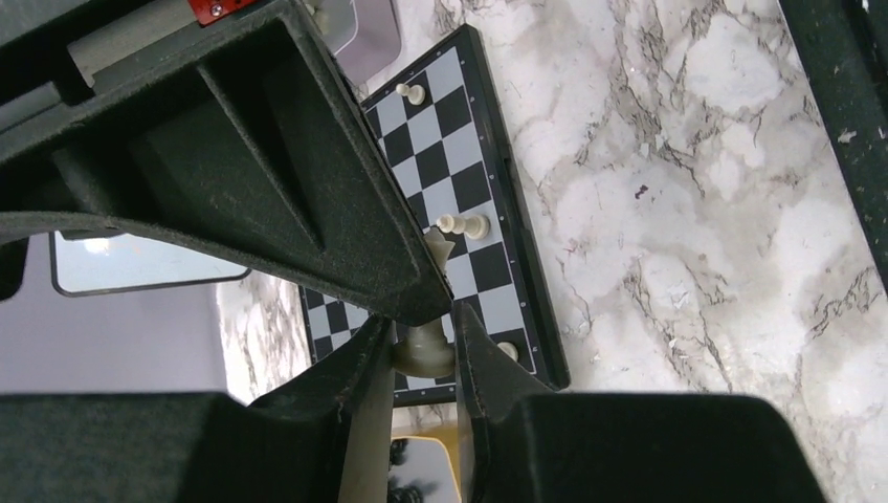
Projected onto the approach axis, the distance from the fingertips to the board at (x=442, y=138) comes to 8.8 inches.
Measured sideways from the fingers, the position of the board at (x=442, y=138) is 0.2 inches to the right.
